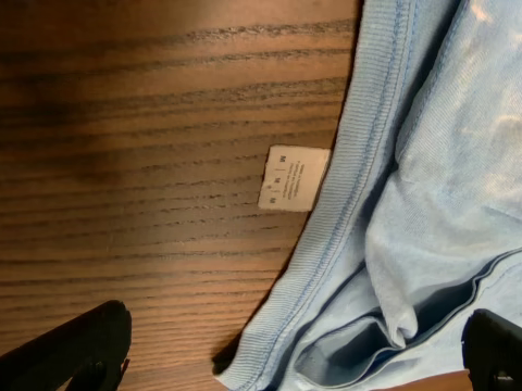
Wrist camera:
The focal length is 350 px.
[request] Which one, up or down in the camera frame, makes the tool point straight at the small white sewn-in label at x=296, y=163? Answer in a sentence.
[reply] To be aimed dead at the small white sewn-in label at x=296, y=163, I should move in my camera view up.
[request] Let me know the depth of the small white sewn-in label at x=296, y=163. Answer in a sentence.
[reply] The camera sees the small white sewn-in label at x=296, y=163 at a depth of 0.131 m.
